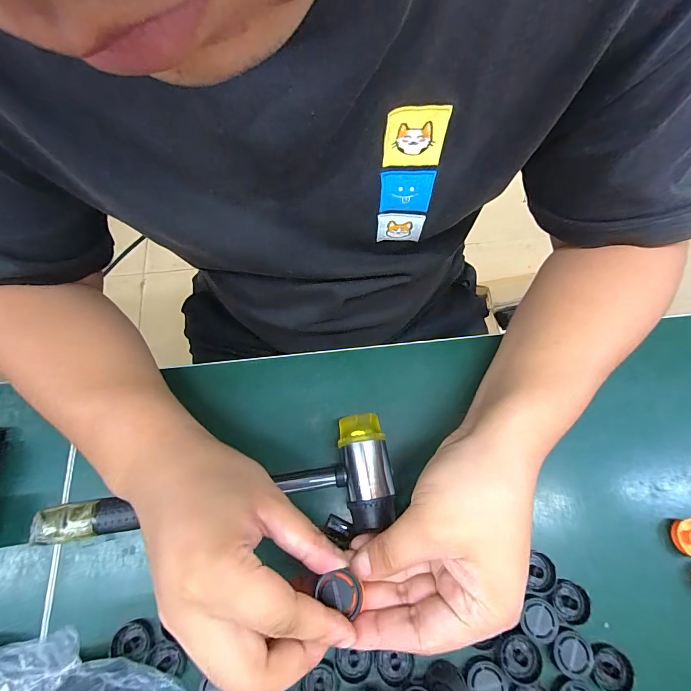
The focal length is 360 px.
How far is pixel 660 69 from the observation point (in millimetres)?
174

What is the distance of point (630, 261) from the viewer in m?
0.253

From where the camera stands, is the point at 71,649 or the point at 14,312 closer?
the point at 71,649

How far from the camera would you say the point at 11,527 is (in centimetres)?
26.1

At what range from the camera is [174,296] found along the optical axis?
1.807ft

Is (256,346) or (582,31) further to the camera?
(256,346)

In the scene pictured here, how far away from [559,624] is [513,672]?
0.142 feet

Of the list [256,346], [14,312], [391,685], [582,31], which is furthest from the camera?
[256,346]

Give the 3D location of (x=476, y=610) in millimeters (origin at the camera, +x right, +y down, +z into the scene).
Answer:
(62, 125, 167)

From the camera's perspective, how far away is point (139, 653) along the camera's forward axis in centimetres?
23.3

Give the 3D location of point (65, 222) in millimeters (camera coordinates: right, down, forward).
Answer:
(-195, -85, 254)

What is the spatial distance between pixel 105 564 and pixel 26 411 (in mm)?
143

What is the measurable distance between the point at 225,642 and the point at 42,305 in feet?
0.781

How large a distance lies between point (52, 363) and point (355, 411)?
214 mm

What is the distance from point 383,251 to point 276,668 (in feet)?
0.957

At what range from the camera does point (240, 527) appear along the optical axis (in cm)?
16.9

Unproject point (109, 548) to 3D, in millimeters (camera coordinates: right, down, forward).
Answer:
(-172, 148, 261)

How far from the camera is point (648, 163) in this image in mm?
213

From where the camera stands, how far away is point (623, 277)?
246 millimetres

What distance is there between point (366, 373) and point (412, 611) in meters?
0.171

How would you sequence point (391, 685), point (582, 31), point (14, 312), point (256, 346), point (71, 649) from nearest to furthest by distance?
1. point (582, 31)
2. point (71, 649)
3. point (391, 685)
4. point (14, 312)
5. point (256, 346)

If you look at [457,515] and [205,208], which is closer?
[457,515]

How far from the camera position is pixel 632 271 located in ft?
0.813
